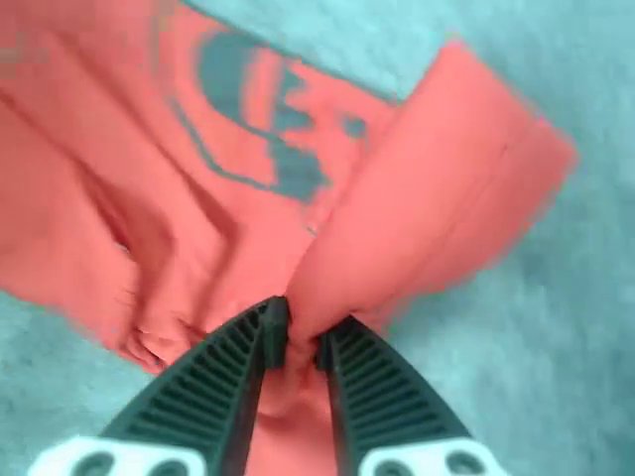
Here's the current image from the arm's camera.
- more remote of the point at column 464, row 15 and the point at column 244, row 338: point at column 464, row 15
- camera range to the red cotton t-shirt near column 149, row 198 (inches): 6.7
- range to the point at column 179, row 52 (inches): 6.7
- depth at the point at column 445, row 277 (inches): 7.0
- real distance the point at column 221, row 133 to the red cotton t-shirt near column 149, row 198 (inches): 1.5
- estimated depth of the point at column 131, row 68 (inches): 6.6
